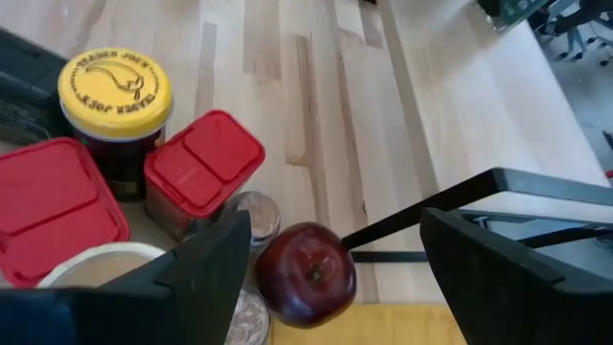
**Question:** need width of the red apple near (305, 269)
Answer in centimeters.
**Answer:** Approximately 6.1 centimeters.

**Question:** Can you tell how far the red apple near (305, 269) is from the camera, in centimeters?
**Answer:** Approximately 19.2 centimeters.

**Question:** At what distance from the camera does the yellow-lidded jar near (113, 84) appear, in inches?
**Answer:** Approximately 5.8 inches.

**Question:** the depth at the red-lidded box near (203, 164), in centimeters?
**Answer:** Approximately 18.1 centimeters.

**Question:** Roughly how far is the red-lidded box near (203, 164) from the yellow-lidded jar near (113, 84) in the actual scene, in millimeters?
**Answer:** Approximately 60 millimeters.

